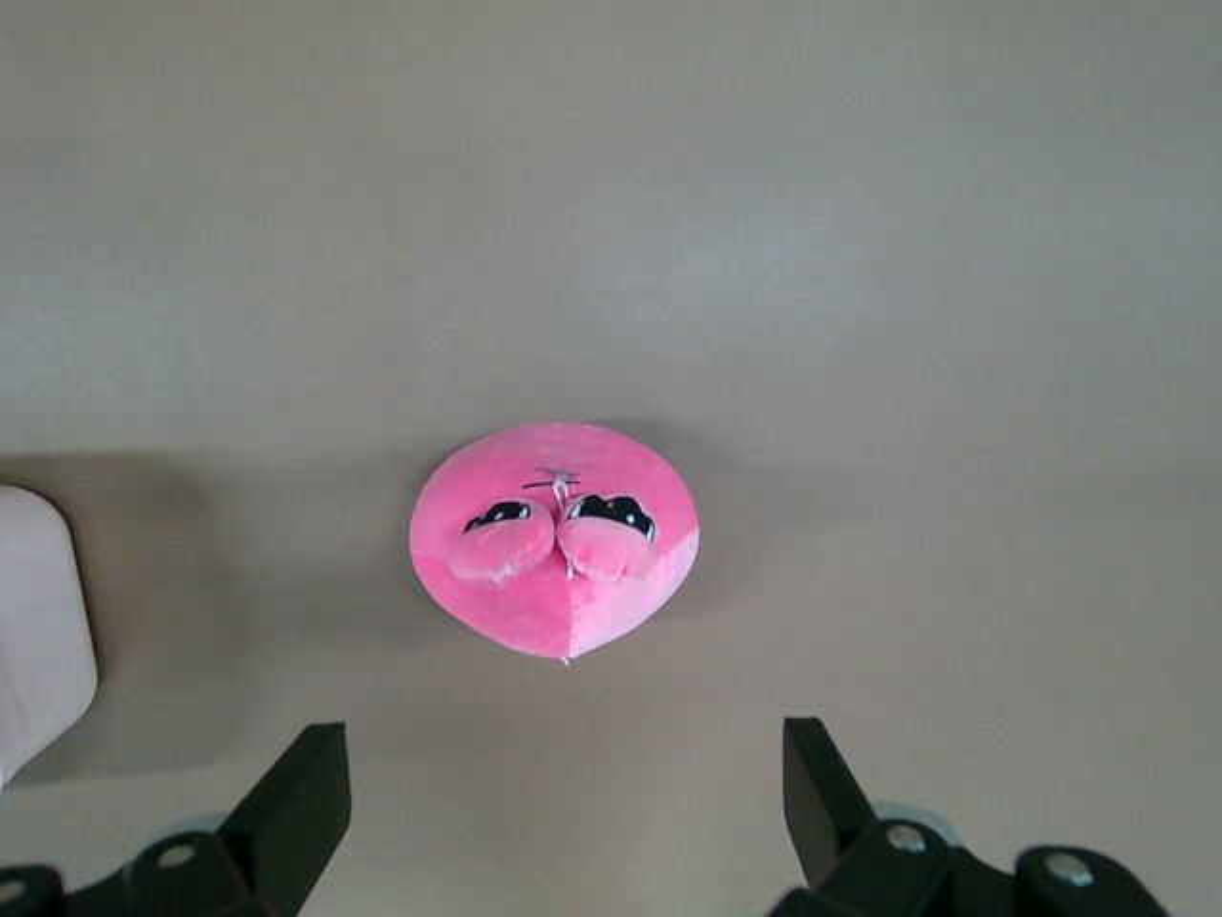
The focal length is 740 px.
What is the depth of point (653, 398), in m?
0.550
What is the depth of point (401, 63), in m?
0.511
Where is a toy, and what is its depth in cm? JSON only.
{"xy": [554, 530], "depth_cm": 39.8}
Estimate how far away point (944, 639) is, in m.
0.582
